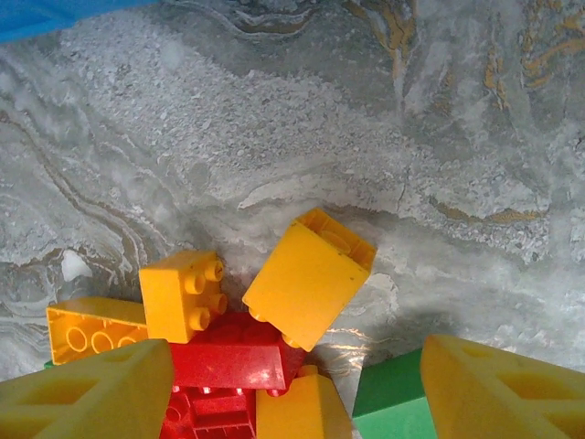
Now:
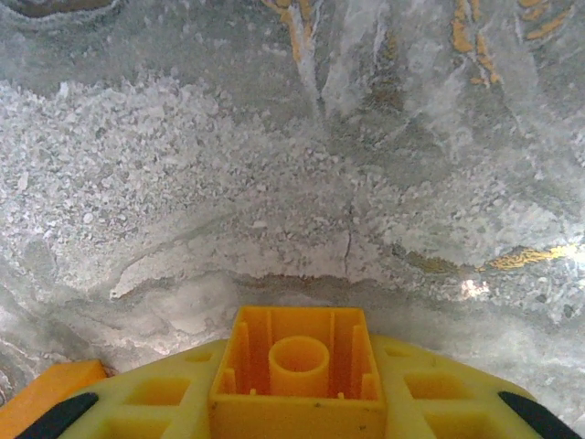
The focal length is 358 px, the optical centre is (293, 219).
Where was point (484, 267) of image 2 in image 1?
[485, 219]
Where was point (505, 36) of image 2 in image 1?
[514, 82]
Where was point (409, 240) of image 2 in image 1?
[441, 195]
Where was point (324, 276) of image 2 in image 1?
[383, 211]
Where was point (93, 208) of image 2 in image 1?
[246, 146]
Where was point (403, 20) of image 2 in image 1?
[458, 66]
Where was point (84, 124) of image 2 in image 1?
[256, 95]
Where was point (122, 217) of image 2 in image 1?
[263, 155]
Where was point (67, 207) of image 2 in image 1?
[229, 143]
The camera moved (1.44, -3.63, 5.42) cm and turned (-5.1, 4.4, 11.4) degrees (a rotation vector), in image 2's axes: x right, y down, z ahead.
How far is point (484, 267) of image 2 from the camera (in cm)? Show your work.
Match in image 1: (485, 219)
Lens distortion: small
Without the rotation = (485, 219) rotated by (5.1, -4.4, -11.4) degrees = (446, 154)
Parallax in y = 154 − 267 = -113 px
Pixels from centre = 154 − 219 = -65 px
Depth = (focal length × move down − pixels from centre × move ahead) ÷ parallax = (358 × (-3.63) − (-65) × 5.42) ÷ (-113) = (-1299.54 − (-352.3)) ÷ (-113) = -947.24 ÷ (-113) = 8.4 cm
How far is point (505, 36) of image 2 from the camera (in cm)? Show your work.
Match in image 1: (514, 82)
Lens distortion: small
Without the rotation = (514, 82) rotated by (5.1, -4.4, -11.4) degrees = (452, 12)
Parallax in x = 452 − 505 = -53 px
Pixels from centre = 452 − 293 = 159 px
Depth = (focal length × move right − pixels from centre × move ahead) ÷ parallax = (358 × 1.44 − 159 × 5.42) ÷ (-53) = (515.52 − 861.78) ÷ (-53) = -346.26 ÷ (-53) = 6.5 cm
